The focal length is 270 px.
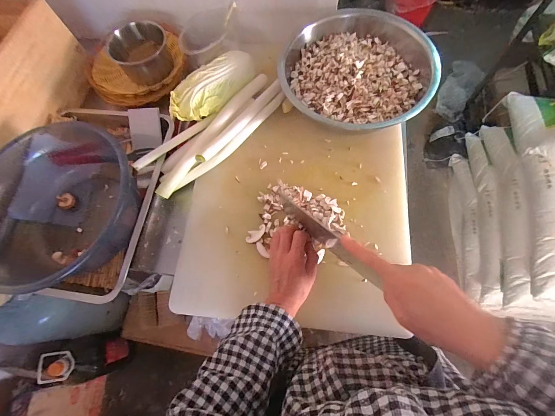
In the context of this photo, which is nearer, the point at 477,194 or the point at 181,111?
the point at 181,111

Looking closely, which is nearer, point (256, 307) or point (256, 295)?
point (256, 307)

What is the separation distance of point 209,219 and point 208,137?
0.165 m

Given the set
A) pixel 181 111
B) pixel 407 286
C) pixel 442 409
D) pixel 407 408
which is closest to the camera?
pixel 407 408

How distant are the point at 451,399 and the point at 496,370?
46mm

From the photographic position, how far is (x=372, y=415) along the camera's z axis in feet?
0.677

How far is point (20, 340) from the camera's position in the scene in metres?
0.826

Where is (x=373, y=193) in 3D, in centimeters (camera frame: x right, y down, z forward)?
(18.6, -2.8, 53.0)

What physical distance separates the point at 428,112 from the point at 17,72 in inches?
67.44

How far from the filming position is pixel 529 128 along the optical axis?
948mm

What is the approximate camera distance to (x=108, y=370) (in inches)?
44.20

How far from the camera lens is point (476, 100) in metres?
1.514

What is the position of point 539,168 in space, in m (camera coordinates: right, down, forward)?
(0.845, -0.126, 0.885)

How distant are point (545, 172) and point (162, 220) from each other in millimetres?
1147

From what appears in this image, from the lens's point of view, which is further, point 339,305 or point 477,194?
point 477,194

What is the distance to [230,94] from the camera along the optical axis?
576 mm

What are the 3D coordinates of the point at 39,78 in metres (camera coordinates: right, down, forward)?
(-0.498, -0.270, 0.572)

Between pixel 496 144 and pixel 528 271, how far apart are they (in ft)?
1.729

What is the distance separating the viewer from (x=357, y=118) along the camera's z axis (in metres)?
0.514

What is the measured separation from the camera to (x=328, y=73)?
551 mm

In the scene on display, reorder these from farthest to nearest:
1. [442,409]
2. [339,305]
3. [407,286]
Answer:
[339,305] > [407,286] > [442,409]

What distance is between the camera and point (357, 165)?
1.818 feet

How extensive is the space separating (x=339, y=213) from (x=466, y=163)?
1.147m
